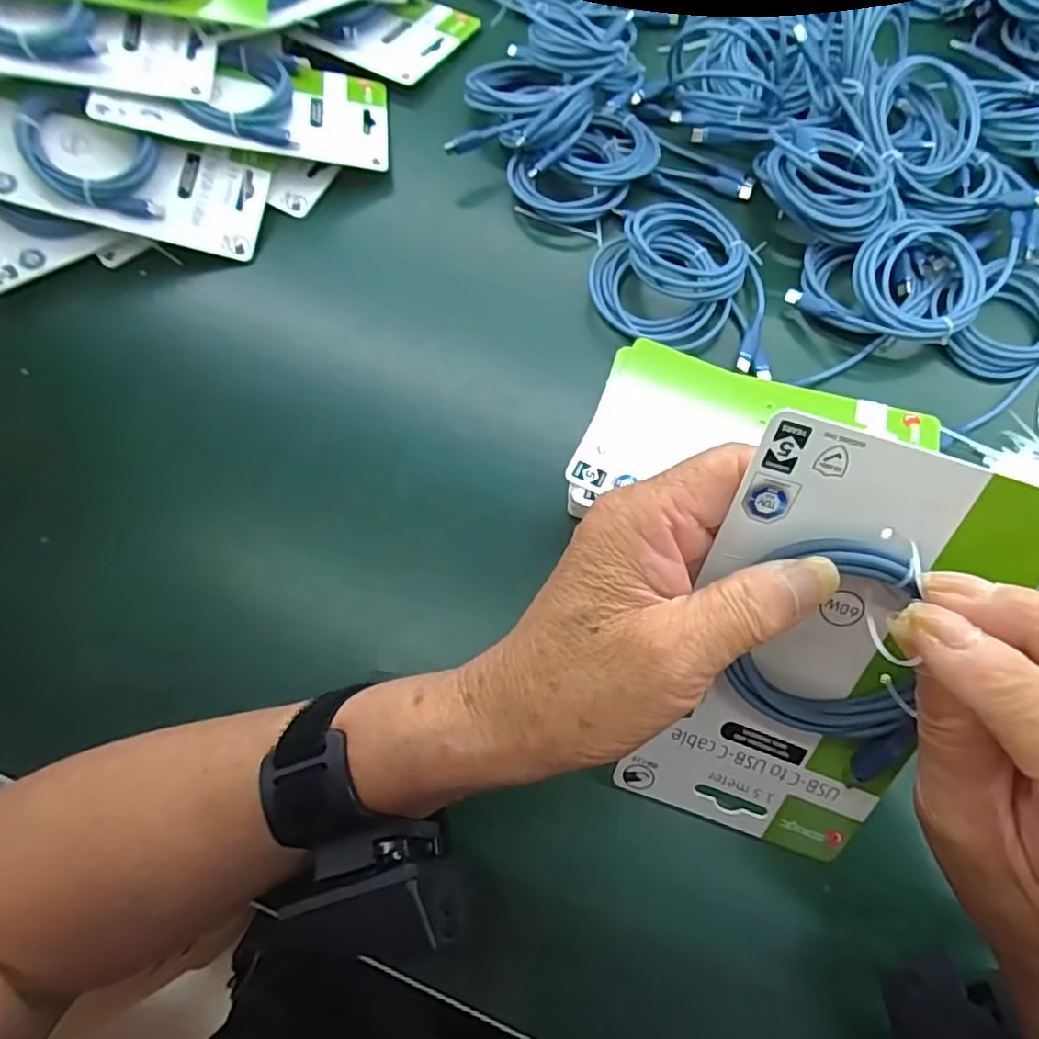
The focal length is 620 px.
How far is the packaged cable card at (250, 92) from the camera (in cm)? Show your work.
Endpoints: (87, 98), (389, 146)
Real span ≈ 21.5 cm
Span in pixels = √((389 − 87)² + (146 − 98)²) = 306 px
Distance from the camera = focal length × real span / span in pixels = 620 × 21.5 / 306 = 43.6 cm
